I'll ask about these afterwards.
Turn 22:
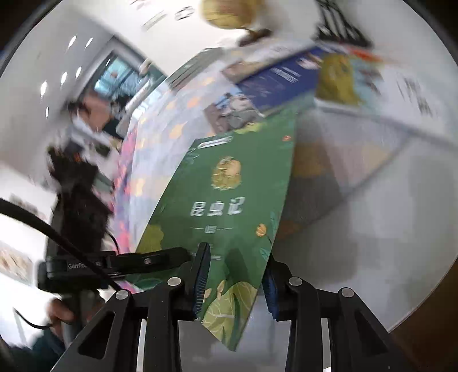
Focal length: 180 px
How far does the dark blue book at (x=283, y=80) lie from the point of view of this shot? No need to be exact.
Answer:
21 cm
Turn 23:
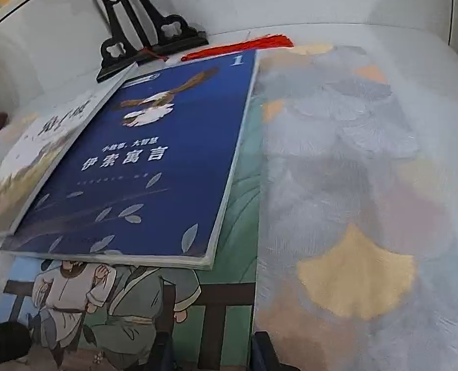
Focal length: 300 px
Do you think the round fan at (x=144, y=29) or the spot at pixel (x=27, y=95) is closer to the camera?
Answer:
The round fan at (x=144, y=29)
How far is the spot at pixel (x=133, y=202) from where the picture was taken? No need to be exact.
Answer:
16 cm
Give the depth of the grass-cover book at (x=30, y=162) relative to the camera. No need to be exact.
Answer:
25 cm
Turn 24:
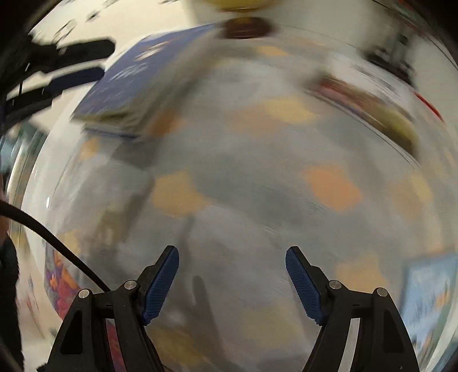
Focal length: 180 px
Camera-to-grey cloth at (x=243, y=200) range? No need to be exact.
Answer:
15 cm
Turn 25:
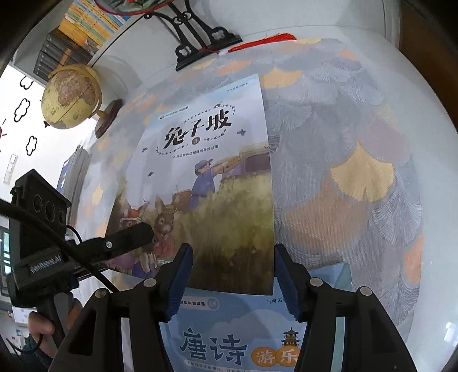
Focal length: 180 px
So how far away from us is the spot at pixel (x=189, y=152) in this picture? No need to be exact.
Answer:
18 cm
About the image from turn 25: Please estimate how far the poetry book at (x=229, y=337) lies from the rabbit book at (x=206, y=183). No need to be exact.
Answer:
14 cm
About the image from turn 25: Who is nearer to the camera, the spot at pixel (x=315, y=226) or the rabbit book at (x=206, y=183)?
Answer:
The spot at pixel (x=315, y=226)
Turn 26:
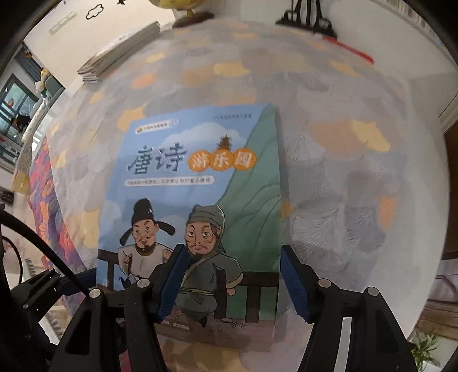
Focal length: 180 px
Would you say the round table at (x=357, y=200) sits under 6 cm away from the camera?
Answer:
No
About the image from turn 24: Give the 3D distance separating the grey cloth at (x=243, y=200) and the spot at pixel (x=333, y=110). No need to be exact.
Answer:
16 cm
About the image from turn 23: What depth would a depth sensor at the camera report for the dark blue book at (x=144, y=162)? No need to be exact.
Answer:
19 cm
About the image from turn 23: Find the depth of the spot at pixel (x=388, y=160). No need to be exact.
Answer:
17 cm
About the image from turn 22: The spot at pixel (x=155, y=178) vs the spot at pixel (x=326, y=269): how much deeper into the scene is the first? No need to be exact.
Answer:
20 cm
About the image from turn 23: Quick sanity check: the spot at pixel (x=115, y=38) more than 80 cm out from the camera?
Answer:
No
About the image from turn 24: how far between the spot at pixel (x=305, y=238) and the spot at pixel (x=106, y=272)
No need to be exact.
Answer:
21 cm
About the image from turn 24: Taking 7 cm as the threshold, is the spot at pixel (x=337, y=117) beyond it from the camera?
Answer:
Yes
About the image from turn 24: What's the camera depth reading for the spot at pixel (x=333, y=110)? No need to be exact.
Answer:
16 cm
